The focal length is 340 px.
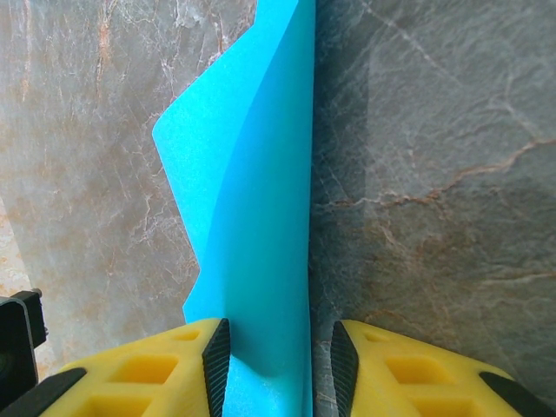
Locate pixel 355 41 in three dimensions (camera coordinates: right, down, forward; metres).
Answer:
(0.015, -0.034, 0.069)

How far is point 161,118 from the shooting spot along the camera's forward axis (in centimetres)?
12.6

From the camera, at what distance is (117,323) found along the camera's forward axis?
24.7 centimetres

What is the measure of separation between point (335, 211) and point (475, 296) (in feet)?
0.113

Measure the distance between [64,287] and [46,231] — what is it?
0.061 metres

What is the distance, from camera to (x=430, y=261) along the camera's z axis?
70mm

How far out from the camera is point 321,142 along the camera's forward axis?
0.082 metres

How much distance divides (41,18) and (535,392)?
27.2 centimetres

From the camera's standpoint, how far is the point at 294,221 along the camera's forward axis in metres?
0.086

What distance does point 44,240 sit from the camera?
367mm

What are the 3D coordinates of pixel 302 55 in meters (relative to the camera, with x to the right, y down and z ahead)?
(0.005, -0.033, 0.075)

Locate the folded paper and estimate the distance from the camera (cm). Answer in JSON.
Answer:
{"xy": [260, 217], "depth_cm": 9.0}

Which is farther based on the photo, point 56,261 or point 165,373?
point 56,261

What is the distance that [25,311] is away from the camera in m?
0.124

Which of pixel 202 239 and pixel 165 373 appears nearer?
pixel 165 373

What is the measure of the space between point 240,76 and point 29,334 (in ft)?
0.404

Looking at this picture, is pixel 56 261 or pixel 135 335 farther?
pixel 56 261

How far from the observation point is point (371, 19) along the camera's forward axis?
2.59 inches
